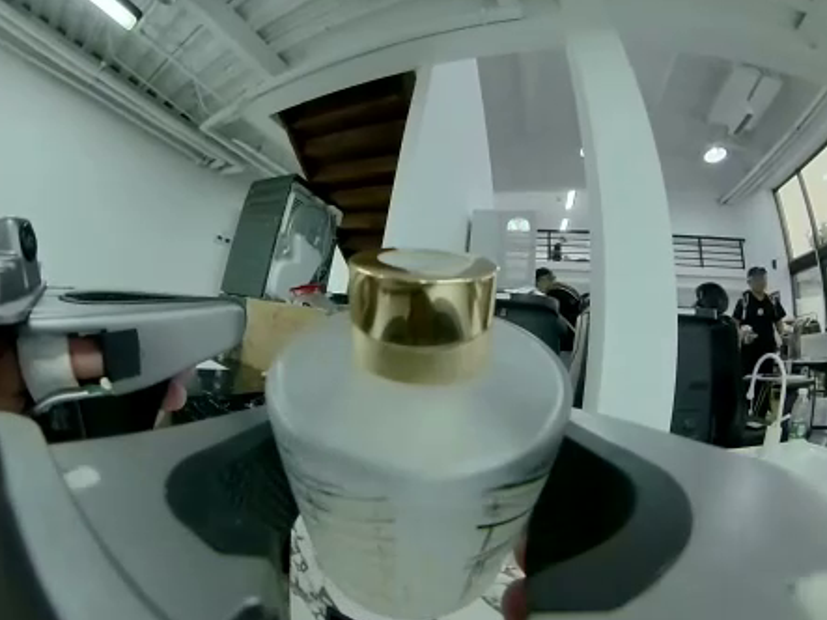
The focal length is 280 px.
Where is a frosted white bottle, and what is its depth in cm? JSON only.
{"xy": [419, 415], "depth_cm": 6.4}
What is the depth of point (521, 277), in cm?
202.9
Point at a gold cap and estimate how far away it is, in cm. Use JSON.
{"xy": [419, 307], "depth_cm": 6.6}
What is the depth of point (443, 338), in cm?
6.8
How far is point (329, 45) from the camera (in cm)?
156.8
